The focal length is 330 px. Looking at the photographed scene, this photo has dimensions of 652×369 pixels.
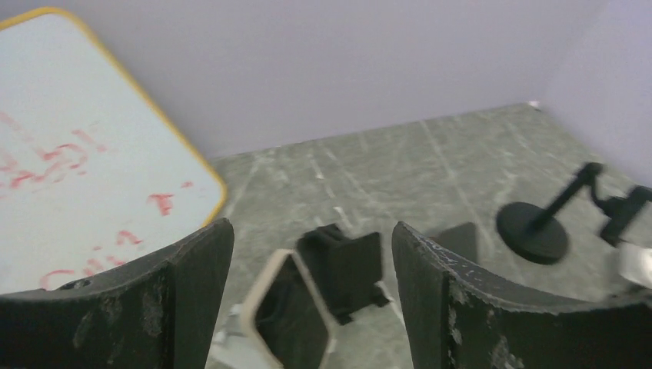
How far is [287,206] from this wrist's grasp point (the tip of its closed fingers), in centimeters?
36.3

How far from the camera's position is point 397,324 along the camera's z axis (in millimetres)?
404

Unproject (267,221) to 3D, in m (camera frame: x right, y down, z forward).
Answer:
(-0.083, 0.050, 0.484)

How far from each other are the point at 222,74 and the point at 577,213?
0.632 m

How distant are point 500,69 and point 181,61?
0.632 metres

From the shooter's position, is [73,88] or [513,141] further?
[513,141]

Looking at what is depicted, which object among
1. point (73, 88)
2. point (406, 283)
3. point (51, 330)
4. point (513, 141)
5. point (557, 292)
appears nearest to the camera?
point (51, 330)

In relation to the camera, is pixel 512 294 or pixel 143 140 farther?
pixel 143 140

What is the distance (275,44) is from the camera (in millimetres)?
470

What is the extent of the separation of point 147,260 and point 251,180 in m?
0.447

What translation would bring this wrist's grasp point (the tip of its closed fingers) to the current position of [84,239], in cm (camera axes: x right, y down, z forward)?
(-23.0, 3.4, 17.2)

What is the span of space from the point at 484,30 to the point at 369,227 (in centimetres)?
43.2

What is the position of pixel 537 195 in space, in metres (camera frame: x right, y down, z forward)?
(0.383, 0.016, 0.593)

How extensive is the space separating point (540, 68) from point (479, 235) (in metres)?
0.496

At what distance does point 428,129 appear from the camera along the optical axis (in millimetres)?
690

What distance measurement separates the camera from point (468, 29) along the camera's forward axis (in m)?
0.590

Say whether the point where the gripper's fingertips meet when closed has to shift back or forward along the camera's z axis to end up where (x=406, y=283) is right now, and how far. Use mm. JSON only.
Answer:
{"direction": "back", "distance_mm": 31}

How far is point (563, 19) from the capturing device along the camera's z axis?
67.0cm

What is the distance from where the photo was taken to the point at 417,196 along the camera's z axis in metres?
0.555

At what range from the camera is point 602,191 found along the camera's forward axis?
2.050 ft

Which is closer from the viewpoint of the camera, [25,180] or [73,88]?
[25,180]

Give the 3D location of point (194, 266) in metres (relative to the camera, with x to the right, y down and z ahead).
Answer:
(-0.041, 0.025, 0.104)

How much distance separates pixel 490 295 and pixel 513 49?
0.767 meters

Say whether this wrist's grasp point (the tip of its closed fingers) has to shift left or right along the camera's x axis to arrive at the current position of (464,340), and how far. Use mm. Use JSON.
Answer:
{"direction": "right", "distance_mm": 36}

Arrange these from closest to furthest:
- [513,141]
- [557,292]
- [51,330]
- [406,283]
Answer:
[51,330] → [406,283] → [557,292] → [513,141]

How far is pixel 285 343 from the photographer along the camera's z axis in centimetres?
27.7

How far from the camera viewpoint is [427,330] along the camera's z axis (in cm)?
9.7
